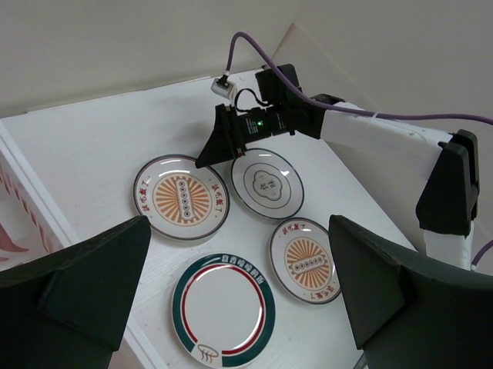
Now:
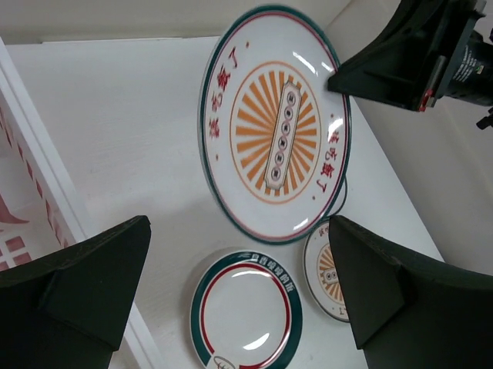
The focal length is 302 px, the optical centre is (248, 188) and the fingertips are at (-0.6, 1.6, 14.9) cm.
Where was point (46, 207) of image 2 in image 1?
[40, 233]
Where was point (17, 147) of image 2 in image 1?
[14, 190]
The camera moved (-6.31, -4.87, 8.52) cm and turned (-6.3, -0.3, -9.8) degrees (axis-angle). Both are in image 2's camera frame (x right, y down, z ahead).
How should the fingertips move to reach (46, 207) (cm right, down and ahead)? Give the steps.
Same point in image 1: (40, 233)
Lens distortion: small
Corrected for the turn = (40, 233) rotated by (6.3, 0.3, 9.8) degrees = (41, 164)
Shift in y = 164 − 207 = -43 px
Pixels from centre = 164 − 188 = -24 px
Depth = (focal length × move down − pixels from centre × move ahead) ÷ shift = (302 × (-4.87) − (-24) × 8.52) ÷ (-43) = (-1470.74 − (-204.48)) ÷ (-43) = -1266.26 ÷ (-43) = 29.4 cm
Right of the camera ≈ -19.9 cm
Down from the camera ≈ 1.8 cm
Offset = (right, down, depth) − fingertips = (-19.9, 1.8, 29.4) − (-0.6, 1.6, 14.9) = (-19.3, 0.2, 14.5) cm
Is that point where the fingertips would close? no
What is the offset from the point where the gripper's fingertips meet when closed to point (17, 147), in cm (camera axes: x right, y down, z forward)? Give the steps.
Same point in image 1: (14, 190)
Lens distortion: small
Corrected for the turn = (14, 190) rotated by (6.3, 0.3, 9.8) degrees = (20, 117)
Shift in y = 117 − 147 = -30 px
Pixels from centre = 117 − 188 = -71 px
Depth = (focal length × move down − pixels from centre × move ahead) ÷ shift = (302 × (-4.87) − (-71) × 8.52) ÷ (-30) = (-1470.74 − (-604.92)) ÷ (-30) = -865.82 ÷ (-30) = 28.9 cm
Right of the camera ≈ -22.5 cm
Down from the camera ≈ -4.0 cm
Offset = (right, down, depth) − fingertips = (-22.5, -4.0, 28.9) − (-0.6, 1.6, 14.9) = (-21.9, -5.6, 14.0) cm
Is that point where the fingertips would close? no
